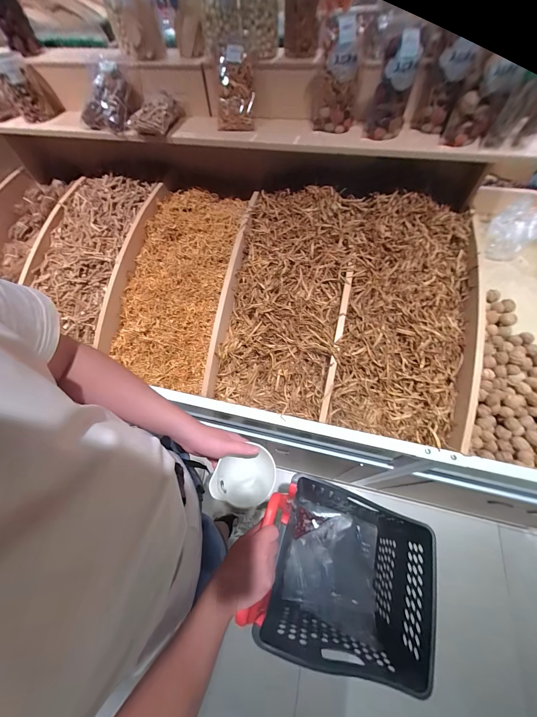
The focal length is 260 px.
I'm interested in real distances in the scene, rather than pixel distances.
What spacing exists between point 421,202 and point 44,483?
0.875 metres

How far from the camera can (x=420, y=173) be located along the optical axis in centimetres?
67.7

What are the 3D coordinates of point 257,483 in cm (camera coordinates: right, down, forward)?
(-2.1, 23.4, 48.5)

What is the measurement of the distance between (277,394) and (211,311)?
11.45 inches

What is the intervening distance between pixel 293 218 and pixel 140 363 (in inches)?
22.47

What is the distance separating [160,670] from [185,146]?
100.2 cm

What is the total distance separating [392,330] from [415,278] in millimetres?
136

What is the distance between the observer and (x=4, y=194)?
848mm

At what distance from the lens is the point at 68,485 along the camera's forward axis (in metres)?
0.222

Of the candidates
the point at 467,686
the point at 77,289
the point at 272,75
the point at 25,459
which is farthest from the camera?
the point at 467,686

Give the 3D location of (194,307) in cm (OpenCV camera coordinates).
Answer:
(-20.1, -13.8, 70.0)

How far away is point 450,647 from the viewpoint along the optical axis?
111.5 centimetres

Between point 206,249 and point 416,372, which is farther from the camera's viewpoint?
point 206,249

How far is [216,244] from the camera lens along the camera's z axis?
71.6cm

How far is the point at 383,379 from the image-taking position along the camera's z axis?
1.925 feet

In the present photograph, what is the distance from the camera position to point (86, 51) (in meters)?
0.642

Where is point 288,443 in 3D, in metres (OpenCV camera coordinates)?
(0.061, 0.253, 0.772)

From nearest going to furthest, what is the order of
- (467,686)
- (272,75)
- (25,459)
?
1. (25,459)
2. (272,75)
3. (467,686)

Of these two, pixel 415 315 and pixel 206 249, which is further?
pixel 206 249

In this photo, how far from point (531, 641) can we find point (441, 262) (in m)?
1.581

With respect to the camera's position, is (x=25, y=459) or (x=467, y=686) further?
(x=467, y=686)

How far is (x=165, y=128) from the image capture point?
0.619m

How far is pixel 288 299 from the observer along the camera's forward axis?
634mm
